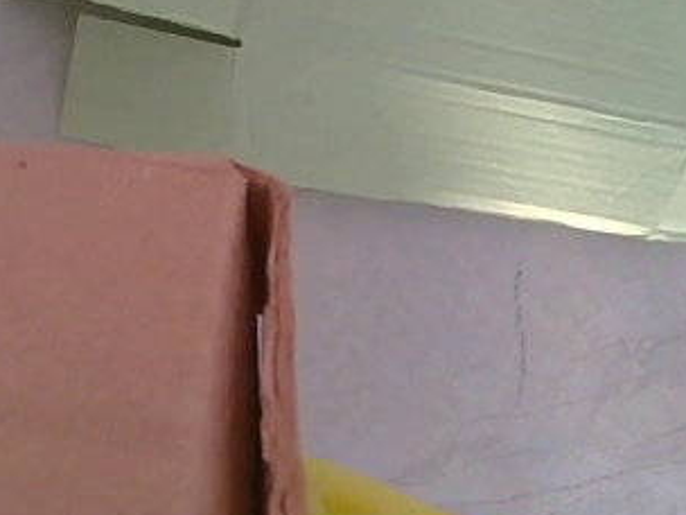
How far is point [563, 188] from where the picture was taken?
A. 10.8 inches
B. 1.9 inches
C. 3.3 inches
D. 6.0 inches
A
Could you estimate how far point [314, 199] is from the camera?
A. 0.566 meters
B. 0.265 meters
B
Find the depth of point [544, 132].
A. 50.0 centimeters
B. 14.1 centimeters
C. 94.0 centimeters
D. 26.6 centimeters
D
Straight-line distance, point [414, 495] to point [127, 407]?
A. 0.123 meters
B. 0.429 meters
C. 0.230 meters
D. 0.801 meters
C
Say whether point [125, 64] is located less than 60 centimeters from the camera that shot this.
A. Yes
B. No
A
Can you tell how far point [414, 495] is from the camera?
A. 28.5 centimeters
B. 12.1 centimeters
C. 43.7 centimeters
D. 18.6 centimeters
A
